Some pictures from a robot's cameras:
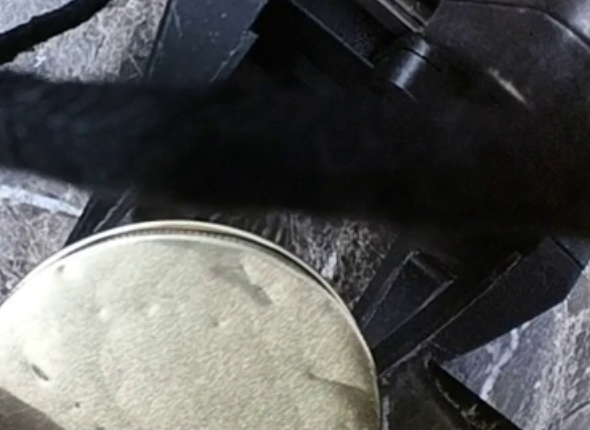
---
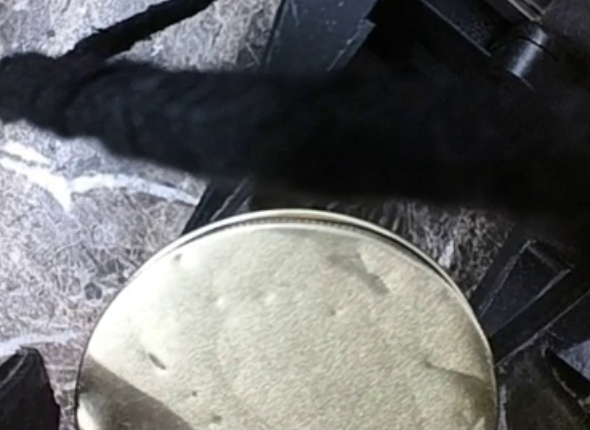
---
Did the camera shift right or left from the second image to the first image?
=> right
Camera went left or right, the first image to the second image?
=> left
